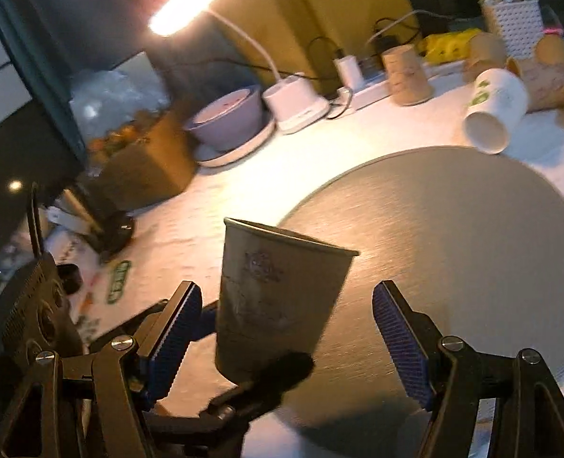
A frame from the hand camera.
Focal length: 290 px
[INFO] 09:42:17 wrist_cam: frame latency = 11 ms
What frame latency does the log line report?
The log line reports a frame latency of 11 ms.
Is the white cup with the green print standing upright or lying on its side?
Lying on its side.
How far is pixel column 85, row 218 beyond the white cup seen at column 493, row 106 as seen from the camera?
Around 26.5 cm, I think.
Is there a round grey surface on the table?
Yes, there is.
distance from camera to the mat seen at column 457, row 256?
Around 20.0 cm.
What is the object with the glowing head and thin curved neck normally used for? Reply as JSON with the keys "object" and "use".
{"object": "desk lamp", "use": "lighting up a work area"}
